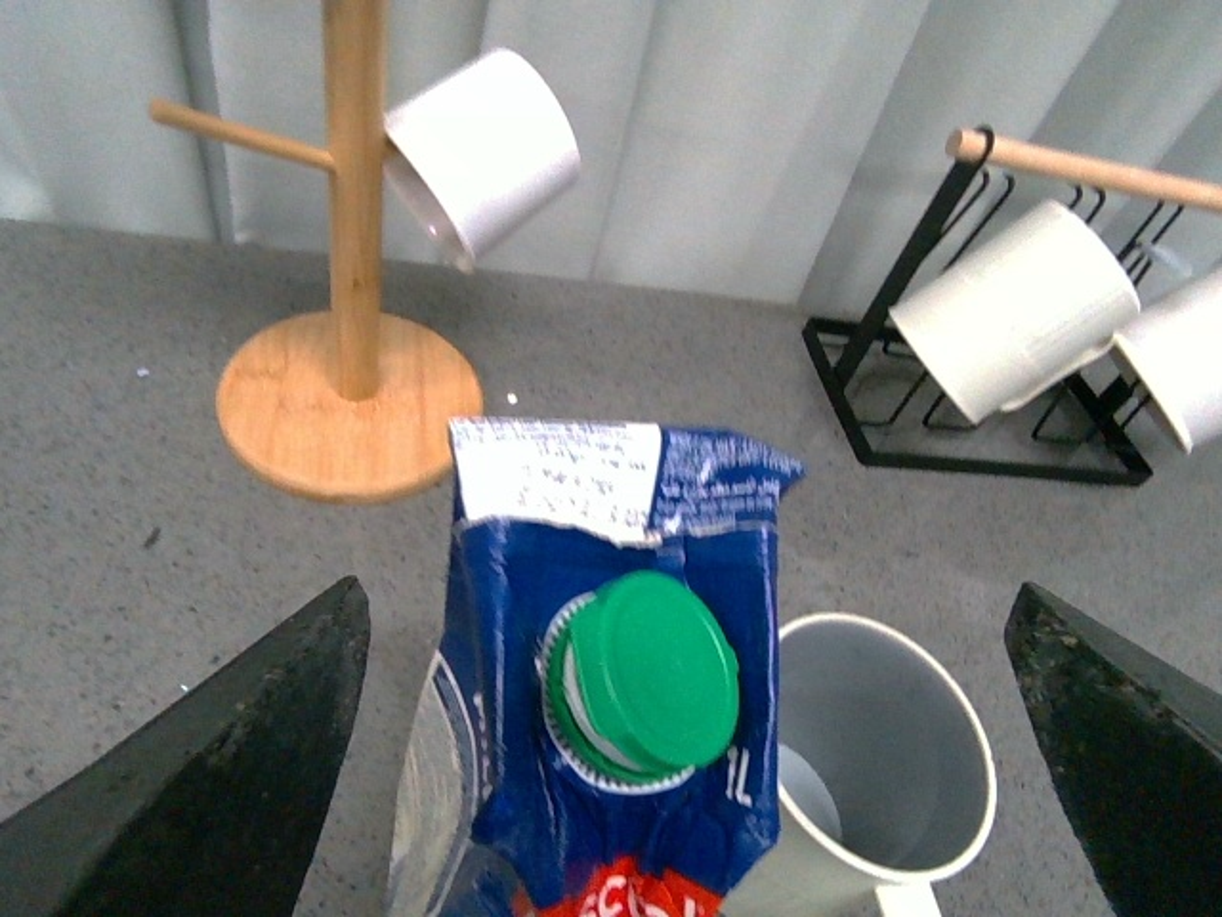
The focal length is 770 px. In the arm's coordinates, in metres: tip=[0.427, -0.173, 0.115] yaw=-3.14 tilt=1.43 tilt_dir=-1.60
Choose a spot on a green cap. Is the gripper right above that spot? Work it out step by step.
Green cap: pixel (642, 667)
Spot straight below the gripper: (656, 677)
Offset right in the picture ≈ -0.002 m
Offset up in the picture ≈ 0.001 m
Picture right, in the arm's axes = (cos(yaw), sin(yaw)) = (cos(-3.14), sin(-3.14)) = (-1.000, -0.002)
Picture up, in the arm's axes = (-sin(yaw), cos(yaw)) = (0.002, -1.000)
Move = offset right × picture right + offset up × picture up = -0.002 × (-1.000, -0.002) + 0.001 × (0.002, -1.000) = (0.002, -0.001) m
New position = tip + move = (0.427, -0.173) + (0.002, -0.001) = (0.429, -0.174) m
Length of the move = √(0.002² + (-0.001)²) = 0.002 m
Lined up (within 0.02 m)? 0.002 < 0.02, so yes
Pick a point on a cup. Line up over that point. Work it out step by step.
Cup: pixel (1033, 304)
Spot straight below the gripper: (656, 677)
Offset right in the picture ≈ 0.224 m
Offset up in the picture ≈ 0.294 m
Picture right, in the arm's axes = (cos(yaw), sin(yaw)) = (cos(-3.14), sin(-3.14)) = (-1.000, -0.002)
Picture up, in the arm's axes = (-sin(yaw), cos(yaw)) = (0.002, -1.000)
Move = offset right × picture right + offset up × picture up = 0.224 × (-1.000, -0.002) + 0.294 × (0.002, -1.000) = (-0.223, -0.294) m
New position = tip + move = (0.427, -0.173) + (-0.223, -0.294) = (0.204, -0.467) m
Length of the move = √((-0.223)² + (-0.294)²) = 0.369 m
Lined up to begin with (within 0.02 m)? 0.369 ≥ 0.02, so no
